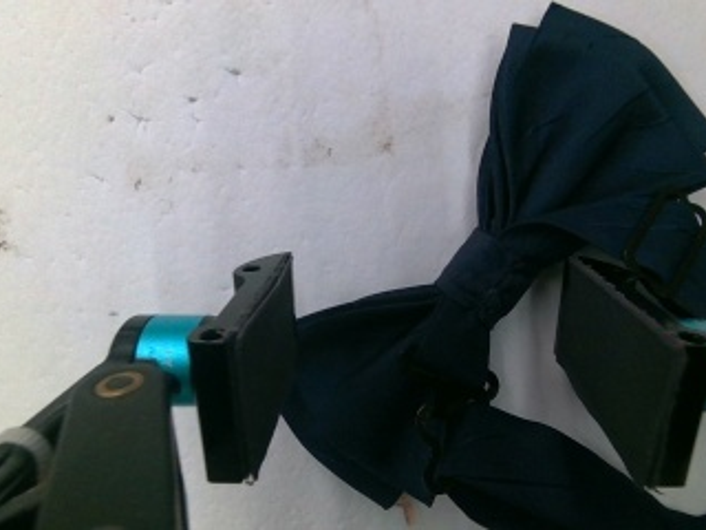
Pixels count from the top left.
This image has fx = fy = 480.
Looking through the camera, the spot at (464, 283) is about 9 centimetres away.
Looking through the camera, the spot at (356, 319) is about 9 centimetres away.
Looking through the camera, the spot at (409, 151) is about 12 centimetres away.
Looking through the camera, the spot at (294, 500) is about 13 centimetres away.
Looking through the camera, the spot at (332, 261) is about 12 centimetres away.
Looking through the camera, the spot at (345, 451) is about 9 centimetres away.
